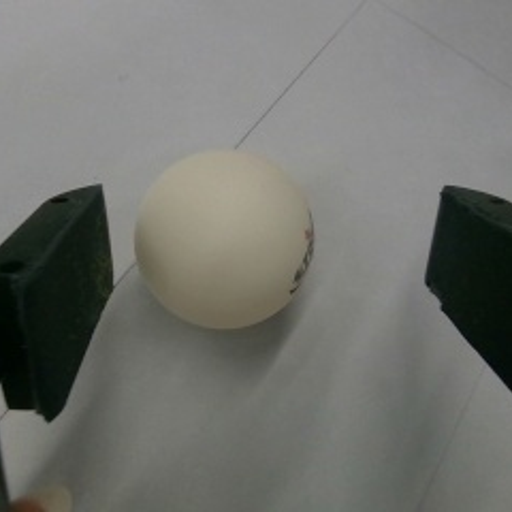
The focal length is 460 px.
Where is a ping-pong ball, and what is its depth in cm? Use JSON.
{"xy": [222, 235], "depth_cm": 8.7}
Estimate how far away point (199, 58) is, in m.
0.146
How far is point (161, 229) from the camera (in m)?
0.090
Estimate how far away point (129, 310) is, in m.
0.116
